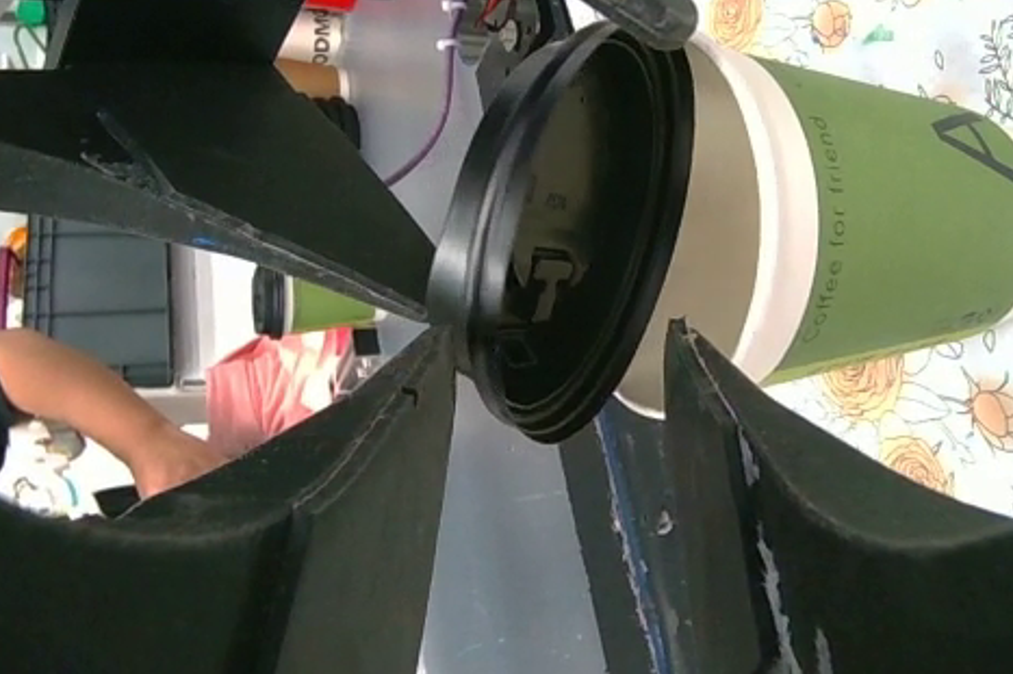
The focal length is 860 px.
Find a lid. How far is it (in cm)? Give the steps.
Position in the image: (554, 254)
Edges: (454, 192), (666, 263)
Size in the image = √((666 − 454)² + (263 − 192)²) = 224 px
Physical size ≈ 4.0 cm
Distance = focal length × physical size ÷ size in the image = 860 × 4.0 ÷ 224 = 15.4 cm
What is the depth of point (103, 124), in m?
0.158
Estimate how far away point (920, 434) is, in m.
0.262
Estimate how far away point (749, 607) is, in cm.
8.2
